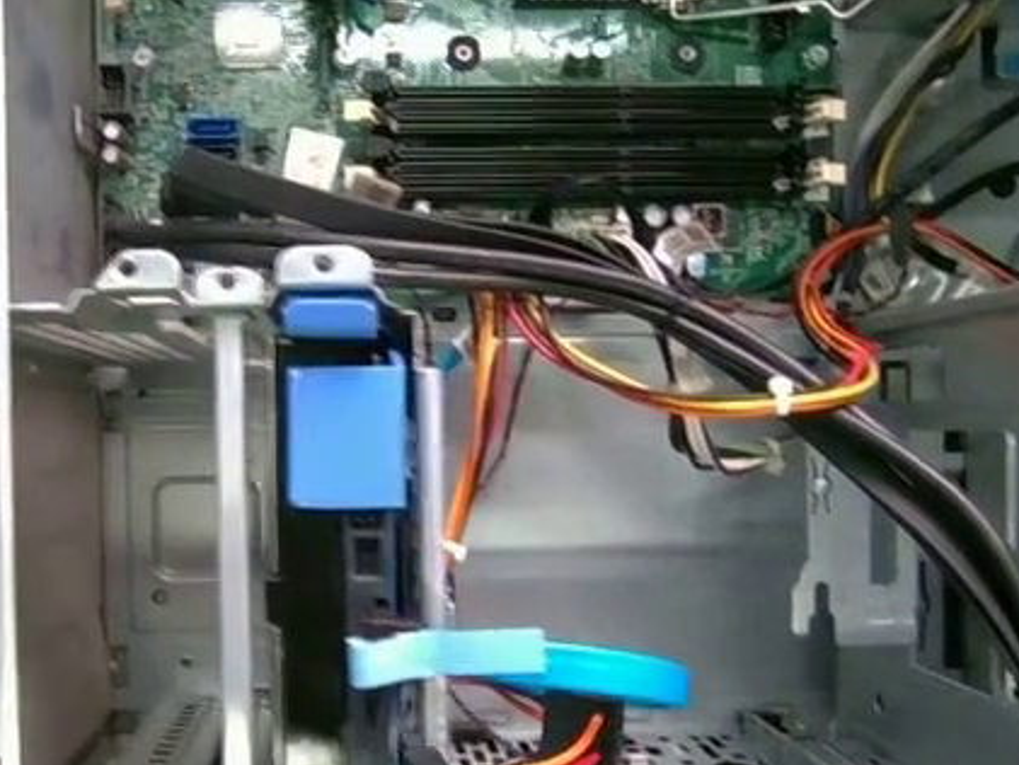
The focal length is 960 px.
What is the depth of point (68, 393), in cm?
29.0
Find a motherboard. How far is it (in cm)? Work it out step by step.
Location: (403, 32)
Opposite edges: (100, 2), (813, 92)
Size in the image = √((813 - 100)² + (92 - 2)²) = 719 px
Physical size ≈ 23.5 cm
Distance = focal length · physical size / size in the image = 960 · 23.5 / 719 = 31.4 cm
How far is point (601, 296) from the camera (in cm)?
25.9
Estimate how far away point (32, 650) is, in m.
0.243
